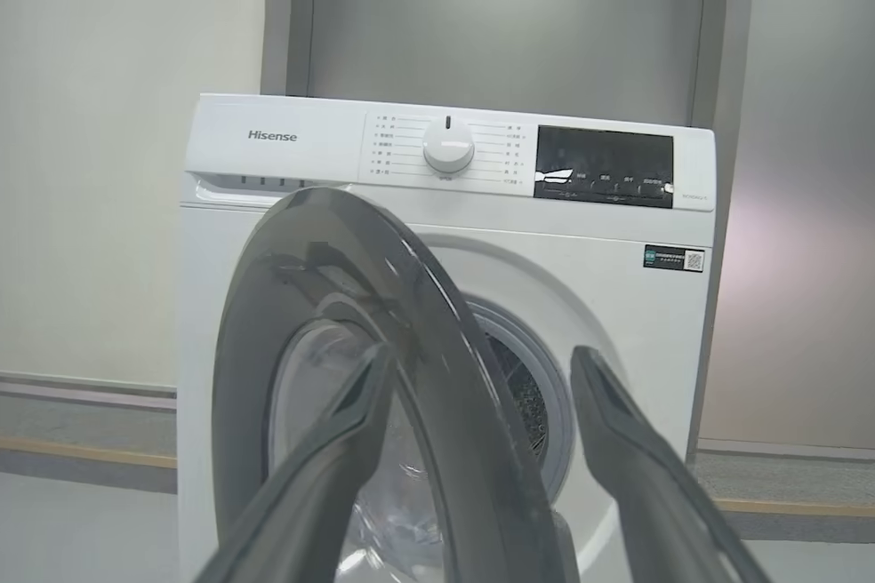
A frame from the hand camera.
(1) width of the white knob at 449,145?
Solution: About 5.3 centimeters
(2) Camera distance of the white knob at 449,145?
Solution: About 46.7 centimeters
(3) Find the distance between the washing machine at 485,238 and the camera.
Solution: About 48.2 centimeters
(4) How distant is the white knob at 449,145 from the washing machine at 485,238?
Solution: About 10.6 centimeters
